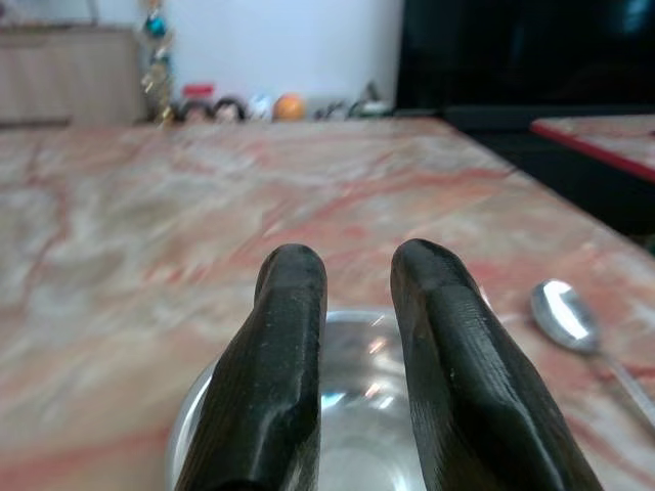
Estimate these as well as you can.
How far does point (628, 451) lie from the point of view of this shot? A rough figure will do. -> about 212 mm
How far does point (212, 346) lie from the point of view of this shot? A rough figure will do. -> about 279 mm
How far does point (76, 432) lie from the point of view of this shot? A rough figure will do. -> about 221 mm
